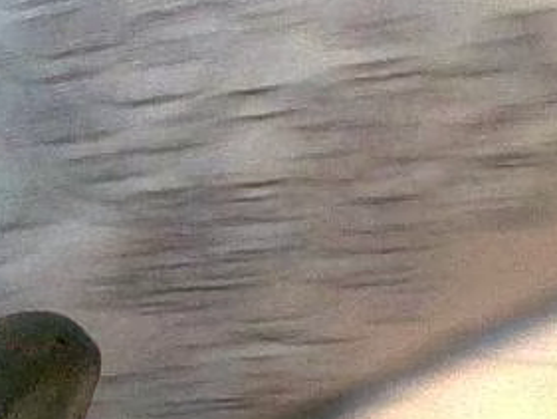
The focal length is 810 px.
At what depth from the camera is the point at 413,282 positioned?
0.802ft

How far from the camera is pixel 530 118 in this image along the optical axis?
23.9cm

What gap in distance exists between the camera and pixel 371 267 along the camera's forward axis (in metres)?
0.235

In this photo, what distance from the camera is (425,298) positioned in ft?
0.816

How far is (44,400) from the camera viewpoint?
8.5 cm

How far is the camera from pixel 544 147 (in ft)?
0.806

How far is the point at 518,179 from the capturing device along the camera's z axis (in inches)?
9.69
